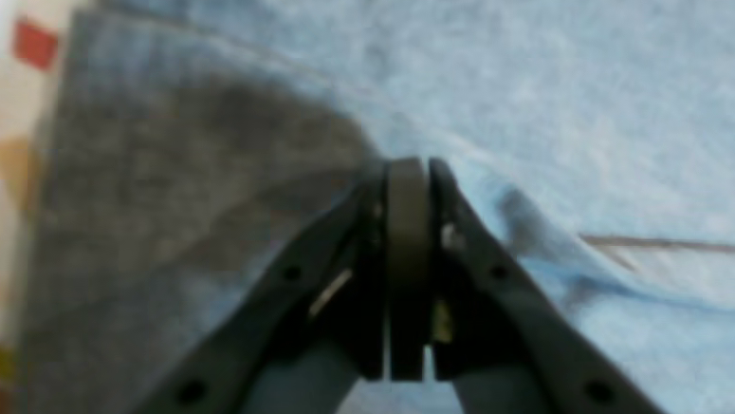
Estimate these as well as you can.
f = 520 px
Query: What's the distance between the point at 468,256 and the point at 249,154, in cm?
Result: 5.5 cm.
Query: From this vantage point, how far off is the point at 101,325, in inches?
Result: 4.5 in.
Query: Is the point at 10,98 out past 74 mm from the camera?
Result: Yes.
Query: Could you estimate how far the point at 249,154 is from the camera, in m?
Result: 0.117 m.
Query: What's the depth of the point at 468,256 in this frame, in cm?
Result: 9.0 cm.
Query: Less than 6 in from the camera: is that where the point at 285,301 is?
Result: Yes.
